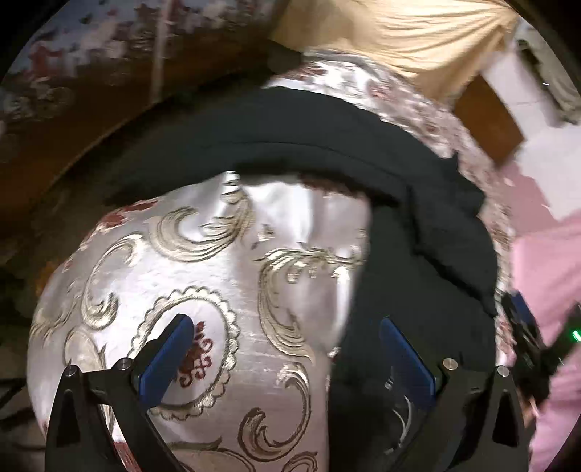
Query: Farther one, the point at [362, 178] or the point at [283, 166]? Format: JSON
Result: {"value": "point at [362, 178]"}
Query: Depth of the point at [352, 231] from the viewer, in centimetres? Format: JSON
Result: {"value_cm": 22.6}
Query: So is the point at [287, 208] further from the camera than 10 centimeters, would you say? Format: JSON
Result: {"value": true}
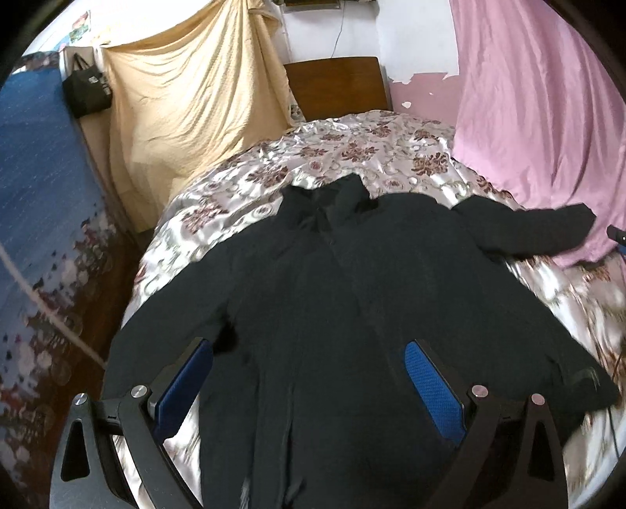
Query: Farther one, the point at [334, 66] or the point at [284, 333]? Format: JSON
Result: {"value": "point at [334, 66]"}
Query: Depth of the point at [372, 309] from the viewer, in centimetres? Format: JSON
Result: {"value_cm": 33.1}
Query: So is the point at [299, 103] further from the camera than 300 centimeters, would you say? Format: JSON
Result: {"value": false}
